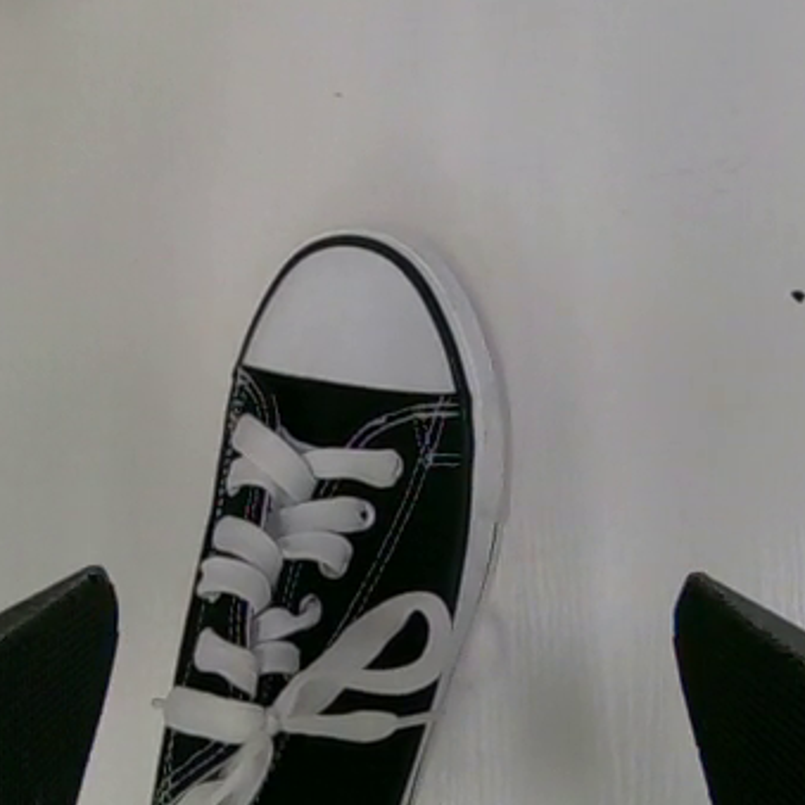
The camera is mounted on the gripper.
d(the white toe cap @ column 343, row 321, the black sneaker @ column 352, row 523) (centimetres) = 6.2
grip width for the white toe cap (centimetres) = 5.3
